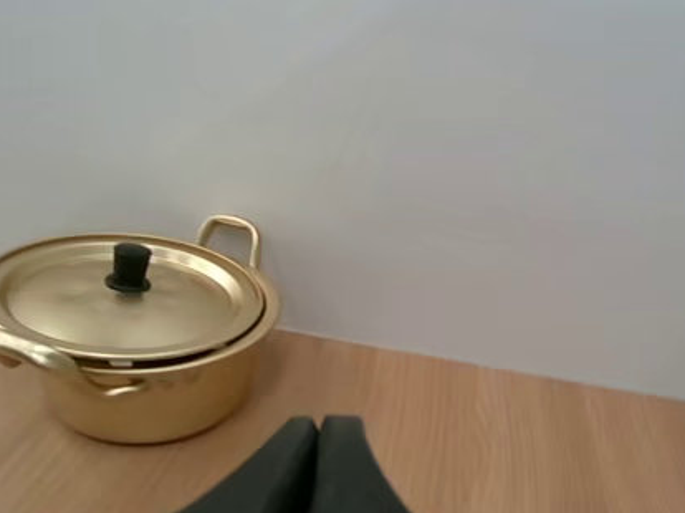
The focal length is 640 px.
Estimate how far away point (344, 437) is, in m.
0.106
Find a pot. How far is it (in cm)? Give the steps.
Position in the image: (139, 330)
Opposite edges: (117, 236), (146, 443)
Span in the image = √((146 - 117)² + (443 - 236)²) = 209 px
Physical span ≈ 12.8 cm
Distance from the camera = focal length × physical span / span in the image = 640 × 12.8 / 209 = 39.2 cm
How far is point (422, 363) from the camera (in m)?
0.511
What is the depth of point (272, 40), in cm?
43.5
